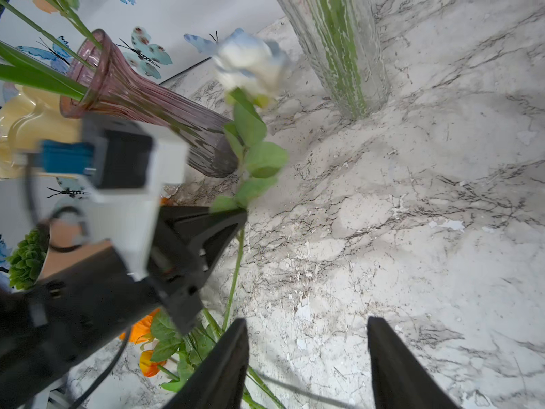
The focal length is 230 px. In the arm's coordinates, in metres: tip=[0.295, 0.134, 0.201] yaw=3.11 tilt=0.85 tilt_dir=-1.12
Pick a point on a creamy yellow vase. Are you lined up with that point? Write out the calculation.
Creamy yellow vase: pixel (31, 121)
Going straight down, the gripper lands at: (382, 293)
Offset right in the image ≈ -0.362 m
Offset up in the image ≈ 0.183 m
Image right, in the arm's axes = (cos(yaw), sin(yaw)) = (cos(3.11), sin(3.11)) = (-1.000, 0.032)
Image up, in the arm's axes = (-sin(yaw), cos(yaw)) = (-0.032, -1.000)
Move = offset right · image right + offset up · image up = -0.362 · (-1.000, 0.032) + 0.183 · (-0.032, -1.000) = (0.356, -0.195) m
Goal = tip + move = (0.295, 0.134) + (0.356, -0.195) = (0.651, -0.061) m
Length of the move = √(0.356² + (-0.195)²) = 0.406 m
Lined up (within 0.02 m)? 0.406 ≥ 0.02, so no
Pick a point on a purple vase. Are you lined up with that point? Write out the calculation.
Purple vase: pixel (124, 95)
Going straight down, the gripper lands at: (382, 293)
Offset right in the image ≈ -0.230 m
Offset up in the image ≈ 0.196 m
Image right, in the arm's axes = (cos(yaw), sin(yaw)) = (cos(3.11), sin(3.11)) = (-1.000, 0.032)
Image up, in the arm's axes = (-sin(yaw), cos(yaw)) = (-0.032, -1.000)
Move = offset right · image right + offset up · image up = -0.230 · (-1.000, 0.032) + 0.196 · (-0.032, -1.000) = (0.224, -0.203) m
Goal = tip + move = (0.295, 0.134) + (0.224, -0.203) = (0.519, -0.069) m
Length of the move = √(0.224² + (-0.203)²) = 0.302 m
Lined up (within 0.02 m)? 0.302 ≥ 0.02, so no
